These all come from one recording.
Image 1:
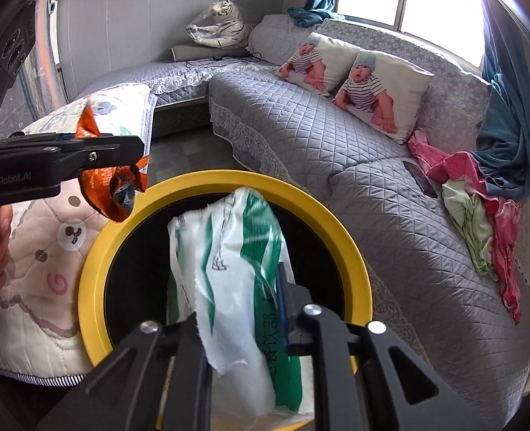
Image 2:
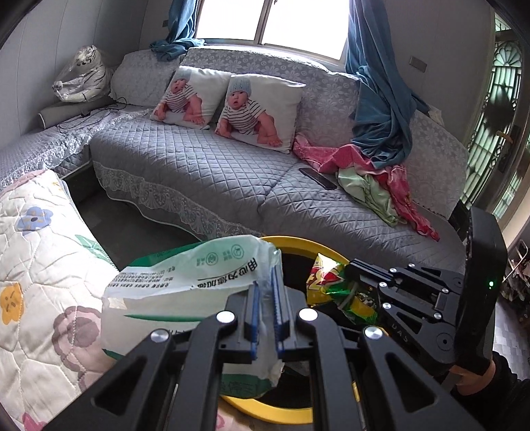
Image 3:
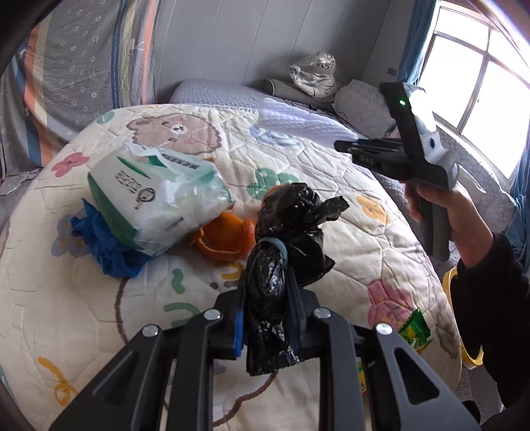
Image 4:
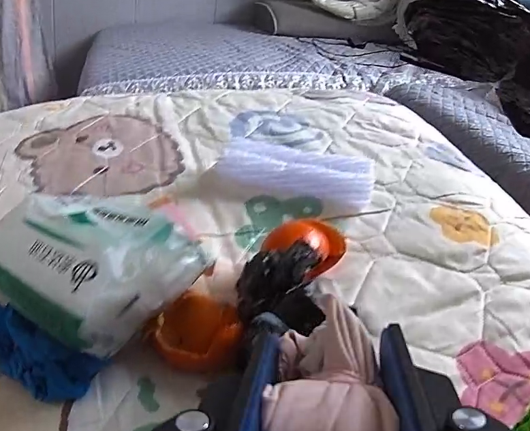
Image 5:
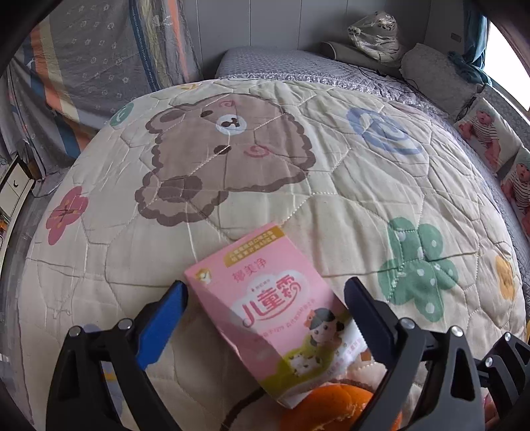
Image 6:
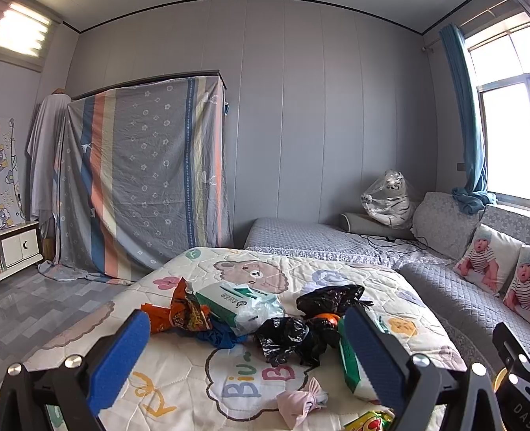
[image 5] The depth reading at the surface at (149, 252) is 13.3 cm.
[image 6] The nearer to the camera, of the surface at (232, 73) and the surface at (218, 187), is the surface at (218, 187).
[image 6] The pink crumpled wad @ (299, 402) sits 19.6 cm from the camera.
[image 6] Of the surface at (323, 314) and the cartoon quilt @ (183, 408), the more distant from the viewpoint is the surface at (323, 314).
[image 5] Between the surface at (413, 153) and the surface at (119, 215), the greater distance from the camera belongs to the surface at (413, 153).
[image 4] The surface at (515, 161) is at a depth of 86.2 cm.
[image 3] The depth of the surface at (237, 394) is 10.6 cm.
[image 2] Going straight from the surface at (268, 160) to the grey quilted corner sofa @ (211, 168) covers 24.9 cm.
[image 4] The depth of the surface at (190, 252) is 23.3 cm.
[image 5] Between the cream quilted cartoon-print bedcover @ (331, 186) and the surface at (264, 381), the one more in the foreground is the surface at (264, 381).
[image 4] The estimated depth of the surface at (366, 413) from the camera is 8.3 cm.
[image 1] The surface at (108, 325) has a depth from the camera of 13.8 cm.
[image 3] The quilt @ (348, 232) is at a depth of 26.0 cm.
